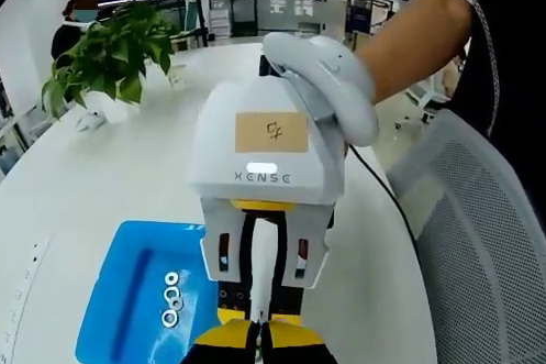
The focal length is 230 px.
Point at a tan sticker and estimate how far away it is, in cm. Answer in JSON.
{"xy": [260, 132], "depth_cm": 7.7}
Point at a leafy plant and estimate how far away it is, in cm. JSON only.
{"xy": [107, 58], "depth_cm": 34.7}
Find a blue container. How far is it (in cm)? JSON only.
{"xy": [124, 342], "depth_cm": 19.3}
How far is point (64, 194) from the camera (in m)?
0.358
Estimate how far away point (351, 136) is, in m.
0.086
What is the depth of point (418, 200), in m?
0.309
